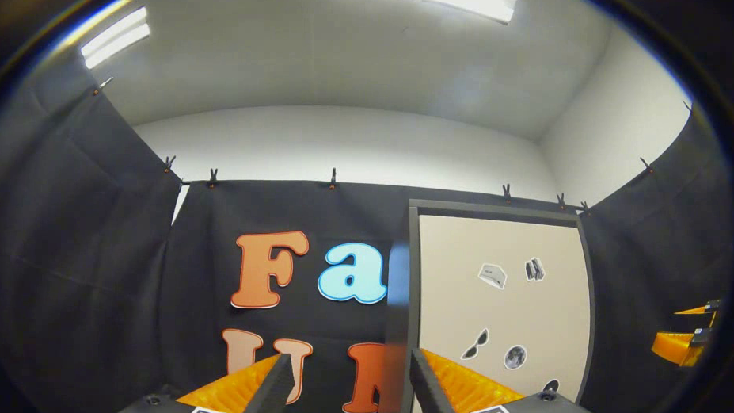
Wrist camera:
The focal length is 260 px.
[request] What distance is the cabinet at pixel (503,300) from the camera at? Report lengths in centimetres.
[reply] Looks like 32.1 cm.
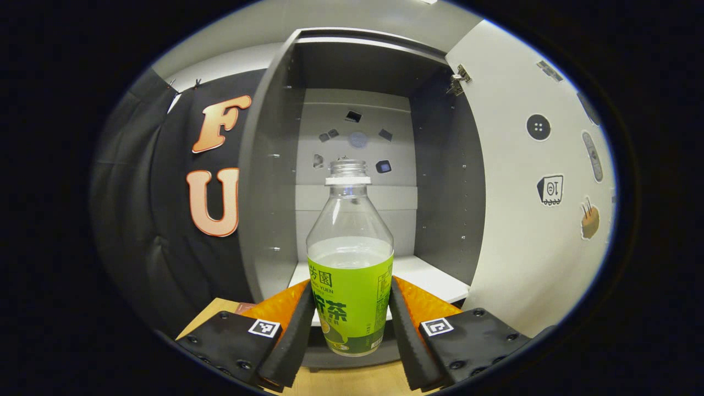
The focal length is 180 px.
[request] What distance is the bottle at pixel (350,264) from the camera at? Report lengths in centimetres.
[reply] Looks like 9.5 cm.
